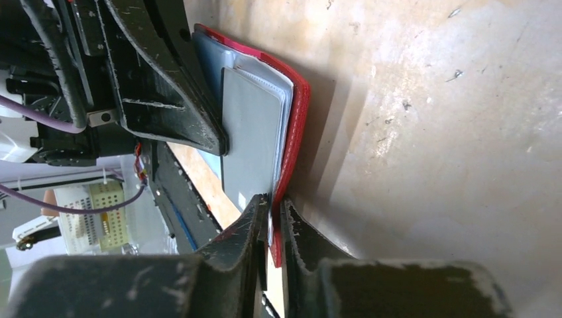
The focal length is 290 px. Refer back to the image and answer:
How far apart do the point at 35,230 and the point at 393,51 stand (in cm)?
149.4

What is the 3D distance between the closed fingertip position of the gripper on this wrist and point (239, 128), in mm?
44

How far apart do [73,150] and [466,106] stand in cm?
46.3

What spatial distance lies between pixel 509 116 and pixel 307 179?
0.087 meters

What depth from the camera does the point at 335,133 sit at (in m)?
0.124

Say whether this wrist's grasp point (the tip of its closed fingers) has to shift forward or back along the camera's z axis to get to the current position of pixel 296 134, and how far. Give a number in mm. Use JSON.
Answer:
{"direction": "back", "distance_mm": 23}

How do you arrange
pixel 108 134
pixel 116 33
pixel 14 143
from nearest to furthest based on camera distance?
1. pixel 116 33
2. pixel 14 143
3. pixel 108 134

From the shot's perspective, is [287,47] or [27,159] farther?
[27,159]

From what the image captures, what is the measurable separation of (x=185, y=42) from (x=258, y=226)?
0.138 meters

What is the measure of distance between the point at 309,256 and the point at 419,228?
4.7 centimetres

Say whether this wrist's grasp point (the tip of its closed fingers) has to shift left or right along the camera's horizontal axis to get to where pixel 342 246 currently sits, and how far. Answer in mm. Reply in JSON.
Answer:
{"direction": "right", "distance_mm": 32}

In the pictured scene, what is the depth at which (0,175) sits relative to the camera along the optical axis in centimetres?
64.2

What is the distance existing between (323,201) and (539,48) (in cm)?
9.3

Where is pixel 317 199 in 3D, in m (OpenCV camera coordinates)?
(0.018, 0.019, 0.140)

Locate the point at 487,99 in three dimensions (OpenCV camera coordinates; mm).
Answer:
(56, -17, 77)

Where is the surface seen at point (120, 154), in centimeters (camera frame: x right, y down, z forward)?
(-25.9, -1.0, 45.8)

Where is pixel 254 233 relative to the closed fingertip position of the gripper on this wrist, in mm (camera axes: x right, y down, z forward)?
(-5, 3, -55)

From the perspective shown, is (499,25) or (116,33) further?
(116,33)

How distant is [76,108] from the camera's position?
17.1 cm

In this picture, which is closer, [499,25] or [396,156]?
[499,25]

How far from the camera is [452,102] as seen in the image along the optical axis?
0.275 feet

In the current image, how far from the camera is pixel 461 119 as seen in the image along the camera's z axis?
8.2cm

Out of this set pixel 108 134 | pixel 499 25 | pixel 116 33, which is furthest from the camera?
pixel 108 134

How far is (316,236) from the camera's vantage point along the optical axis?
90mm

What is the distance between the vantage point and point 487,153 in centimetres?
7.8

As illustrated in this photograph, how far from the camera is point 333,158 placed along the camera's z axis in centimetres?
12.8

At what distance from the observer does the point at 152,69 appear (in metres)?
0.181
